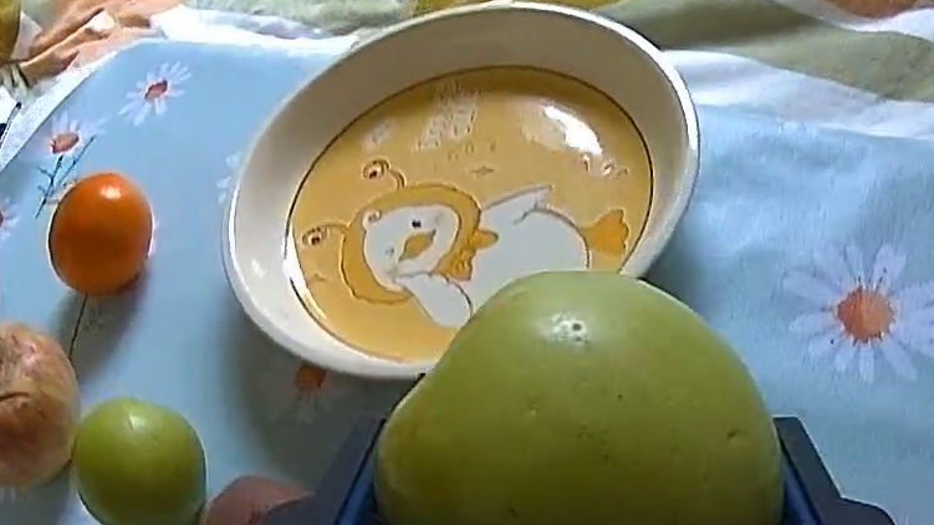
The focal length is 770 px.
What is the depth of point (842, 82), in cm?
60.4
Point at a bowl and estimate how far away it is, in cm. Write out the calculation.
Position in the image: (476, 148)
Opposite edges: (230, 280), (679, 77)
Size in pixels = sqrt((679 - 230)^2 + (280 - 77)^2) = 493 px
Physical size: about 20.0 cm
Depth = focal length * physical size / size in pixels = 770 * 20.0 / 493 = 31.2 cm
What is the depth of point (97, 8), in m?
0.897
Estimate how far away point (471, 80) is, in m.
0.372
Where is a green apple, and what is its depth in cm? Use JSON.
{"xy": [580, 479], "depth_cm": 8.3}
